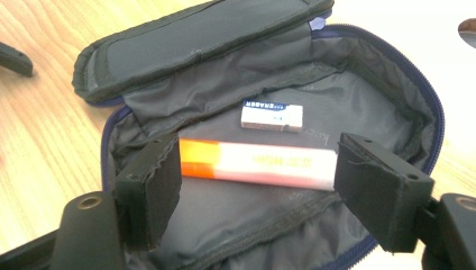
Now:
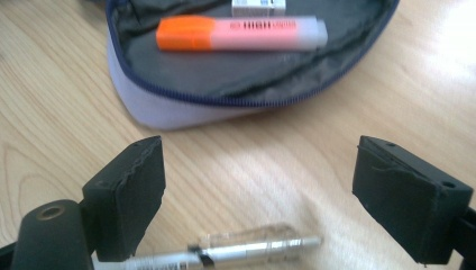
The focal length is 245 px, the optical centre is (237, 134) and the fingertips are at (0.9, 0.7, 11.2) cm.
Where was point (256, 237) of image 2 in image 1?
out of view
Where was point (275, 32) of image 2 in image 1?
[288, 169]
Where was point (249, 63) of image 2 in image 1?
[257, 198]
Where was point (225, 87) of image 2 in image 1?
[225, 235]
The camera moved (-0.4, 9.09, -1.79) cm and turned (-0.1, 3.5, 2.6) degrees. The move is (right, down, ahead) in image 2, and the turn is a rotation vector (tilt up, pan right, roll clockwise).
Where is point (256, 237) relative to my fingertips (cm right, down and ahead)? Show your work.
Same point in image 1: out of view, so can't triangulate
Depth ≈ 12.0 cm
Right of the camera = (x − centre x) × depth ÷ focal length = (256 − 237) × 12.0 ÷ 245 = 0.9 cm
Down from the camera = (y − centre y) × depth ÷ focal length = (237 − 134) × 12.0 ÷ 245 = 5.0 cm
From the fingertips = (right, down, depth) − fingertips = (0.9, 5.0, 12.0) − (0.9, 0.7, 11.2) = (0.0, 4.3, 0.8) cm
Is that point where the fingertips would close? no
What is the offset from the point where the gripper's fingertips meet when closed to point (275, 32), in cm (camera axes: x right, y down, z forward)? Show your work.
Same point in image 1: (288, 169)
Lens distortion: small
Corrected for the turn = (288, 169) rotated by (0.1, -3.5, -2.6) degrees = (274, 166)
Shift in y = 166 − 32 = 134 px
Pixels from centre = 166 − 134 = 32 px
Depth = (focal length × move down − pixels from centre × move ahead) ÷ shift = (245 × 9.09 − 32 × (-1.79)) ÷ 134 = (2227.05 − (-57.28)) ÷ 134 = 2284.33 ÷ 134 = 17.0 cm
Right of the camera = (x − centre x) × depth ÷ focal length = (275 − 237) × 17.0 ÷ 245 = 2.6 cm
Down from the camera = (y − centre y) × depth ÷ focal length = (32 − 134) × 17.0 ÷ 245 = -7.1 cm
From the fingertips = (right, down, depth) − fingertips = (2.6, -7.1, 17.0) − (0.9, 0.7, 11.2) = (1.7, -7.8, 5.8) cm
Is that point where the fingertips would close? no
